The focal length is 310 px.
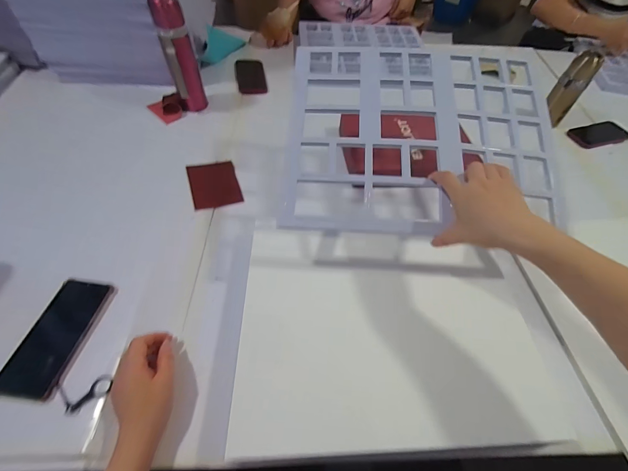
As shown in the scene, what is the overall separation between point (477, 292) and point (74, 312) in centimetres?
63.5

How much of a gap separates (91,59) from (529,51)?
1506 mm

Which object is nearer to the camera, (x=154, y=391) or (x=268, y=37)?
(x=154, y=391)

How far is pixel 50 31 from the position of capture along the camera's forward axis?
0.84 m

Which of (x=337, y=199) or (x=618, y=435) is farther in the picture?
(x=337, y=199)

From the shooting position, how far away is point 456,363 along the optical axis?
41.7 centimetres

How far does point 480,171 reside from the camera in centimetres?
39.5

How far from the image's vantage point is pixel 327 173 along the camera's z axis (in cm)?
70.7

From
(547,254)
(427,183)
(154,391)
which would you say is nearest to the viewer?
(547,254)

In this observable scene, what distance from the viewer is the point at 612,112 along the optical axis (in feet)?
2.85

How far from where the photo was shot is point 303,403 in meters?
0.39

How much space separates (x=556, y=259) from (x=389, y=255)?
247 mm

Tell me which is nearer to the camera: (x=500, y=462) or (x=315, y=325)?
(x=315, y=325)

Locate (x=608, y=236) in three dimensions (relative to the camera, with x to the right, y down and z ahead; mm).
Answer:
(639, 1, 631)

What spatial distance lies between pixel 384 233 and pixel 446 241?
0.512 feet

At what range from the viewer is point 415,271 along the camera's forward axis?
1.639ft

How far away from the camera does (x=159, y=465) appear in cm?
38.4

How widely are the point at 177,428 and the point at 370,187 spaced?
0.41m

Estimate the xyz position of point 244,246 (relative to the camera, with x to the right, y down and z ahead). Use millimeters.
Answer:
(-133, 20, 597)

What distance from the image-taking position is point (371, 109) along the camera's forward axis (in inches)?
19.18

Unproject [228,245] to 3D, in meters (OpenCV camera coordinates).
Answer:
(-0.163, 0.018, 0.599)

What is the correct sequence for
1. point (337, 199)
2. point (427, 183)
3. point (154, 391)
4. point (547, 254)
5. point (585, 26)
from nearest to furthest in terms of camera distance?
point (547, 254)
point (154, 391)
point (427, 183)
point (337, 199)
point (585, 26)

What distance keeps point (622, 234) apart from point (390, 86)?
1.961 ft
